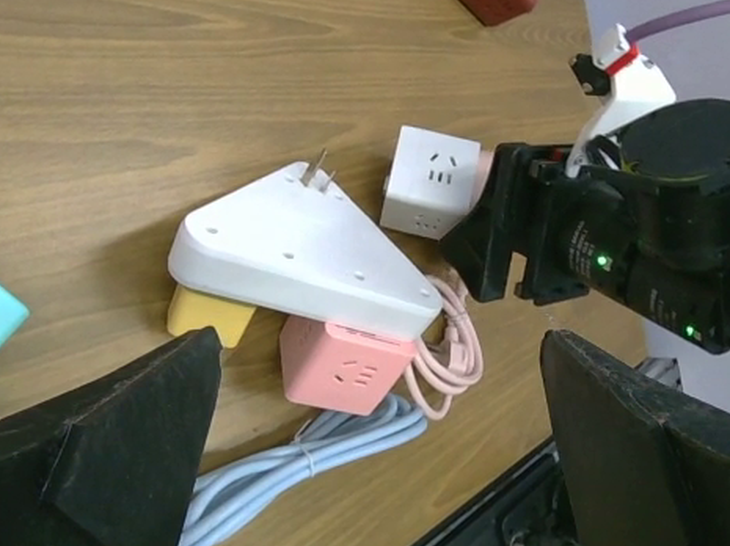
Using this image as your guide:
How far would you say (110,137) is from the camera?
1.129ft

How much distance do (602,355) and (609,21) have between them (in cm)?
76.4

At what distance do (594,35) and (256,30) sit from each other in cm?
53.4

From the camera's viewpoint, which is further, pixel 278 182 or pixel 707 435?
pixel 278 182

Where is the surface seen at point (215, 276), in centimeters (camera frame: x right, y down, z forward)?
(-7.2, 0.2, 30.5)

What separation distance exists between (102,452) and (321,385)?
267 millimetres

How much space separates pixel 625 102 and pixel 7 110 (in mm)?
315

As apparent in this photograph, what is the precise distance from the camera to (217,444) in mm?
370

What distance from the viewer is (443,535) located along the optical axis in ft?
1.613

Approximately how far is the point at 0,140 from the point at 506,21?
0.483m

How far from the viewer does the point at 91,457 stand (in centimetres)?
9.2

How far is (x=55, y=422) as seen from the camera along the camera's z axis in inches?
3.61

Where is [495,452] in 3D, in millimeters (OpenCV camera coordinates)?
(118, 162, 545)

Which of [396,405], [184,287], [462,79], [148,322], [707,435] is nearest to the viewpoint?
[707,435]

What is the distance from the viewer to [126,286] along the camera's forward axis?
343 millimetres

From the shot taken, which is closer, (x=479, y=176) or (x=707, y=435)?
(x=707, y=435)

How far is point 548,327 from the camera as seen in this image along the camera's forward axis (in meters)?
0.619

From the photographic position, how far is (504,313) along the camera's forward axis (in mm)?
571

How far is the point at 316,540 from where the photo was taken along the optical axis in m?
0.411

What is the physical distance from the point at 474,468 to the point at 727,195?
0.354 meters

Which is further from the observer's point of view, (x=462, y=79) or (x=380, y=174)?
(x=462, y=79)

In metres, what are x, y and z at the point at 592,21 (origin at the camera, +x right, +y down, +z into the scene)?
(0.291, -0.322, 0.763)

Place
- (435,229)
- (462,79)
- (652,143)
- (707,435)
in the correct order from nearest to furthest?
(707,435), (652,143), (435,229), (462,79)
